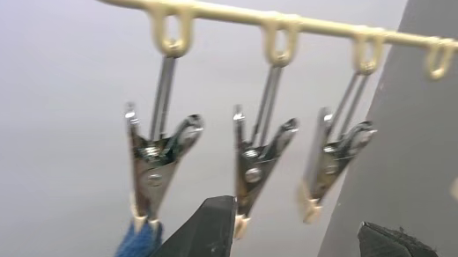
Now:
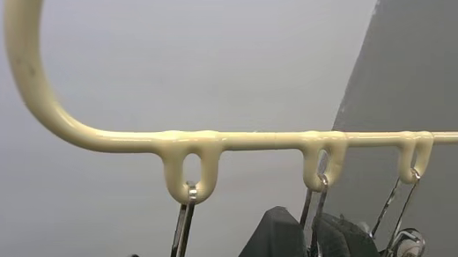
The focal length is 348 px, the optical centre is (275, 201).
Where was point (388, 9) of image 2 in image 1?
out of view
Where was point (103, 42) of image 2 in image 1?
hidden
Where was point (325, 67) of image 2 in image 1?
hidden
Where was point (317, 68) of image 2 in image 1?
hidden
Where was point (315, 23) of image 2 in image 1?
out of view
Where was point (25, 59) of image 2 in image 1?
out of view
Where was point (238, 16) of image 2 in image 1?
out of view
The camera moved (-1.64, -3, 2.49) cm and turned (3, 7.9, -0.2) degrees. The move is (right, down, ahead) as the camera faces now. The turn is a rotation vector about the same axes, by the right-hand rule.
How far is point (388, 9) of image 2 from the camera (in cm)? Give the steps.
Same point in image 1: out of view, so can't triangulate
Depth ~ 68.2 cm
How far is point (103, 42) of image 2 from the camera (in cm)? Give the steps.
Same point in image 1: hidden, so can't triangulate
Depth ~ 52.1 cm
